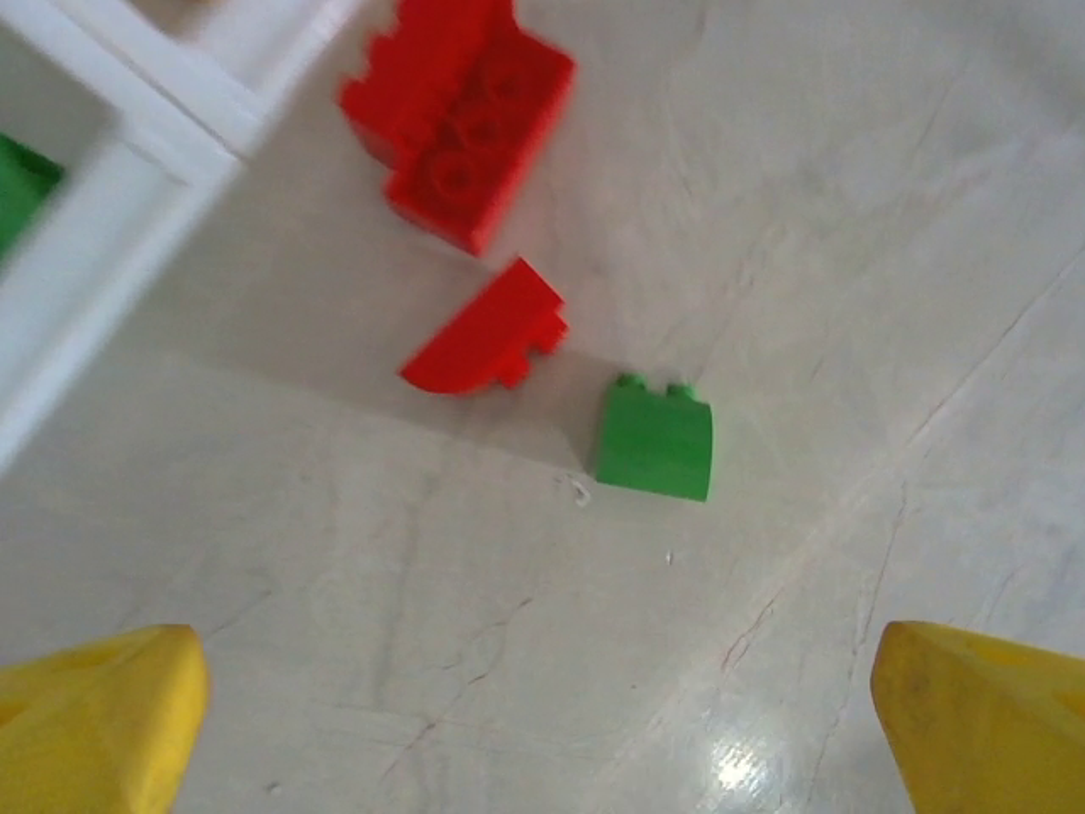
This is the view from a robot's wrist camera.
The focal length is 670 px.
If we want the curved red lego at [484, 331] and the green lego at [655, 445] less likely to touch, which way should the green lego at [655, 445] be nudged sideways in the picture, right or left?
right
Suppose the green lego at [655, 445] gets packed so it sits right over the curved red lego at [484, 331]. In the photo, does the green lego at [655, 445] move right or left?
left
